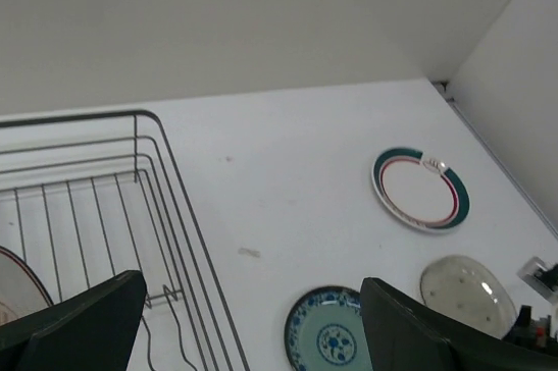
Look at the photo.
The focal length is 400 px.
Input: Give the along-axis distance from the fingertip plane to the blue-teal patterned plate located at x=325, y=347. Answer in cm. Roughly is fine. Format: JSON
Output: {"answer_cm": 13}
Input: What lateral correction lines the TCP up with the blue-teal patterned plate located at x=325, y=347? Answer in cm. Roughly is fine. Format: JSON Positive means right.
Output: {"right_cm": 8}
